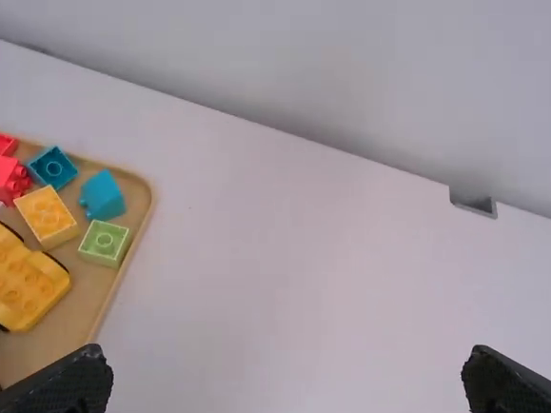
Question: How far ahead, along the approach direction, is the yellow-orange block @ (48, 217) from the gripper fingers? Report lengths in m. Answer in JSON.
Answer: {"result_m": 0.219}

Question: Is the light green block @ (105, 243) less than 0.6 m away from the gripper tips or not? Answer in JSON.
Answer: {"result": true}

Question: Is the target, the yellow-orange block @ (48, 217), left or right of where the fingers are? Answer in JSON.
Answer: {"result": "left"}

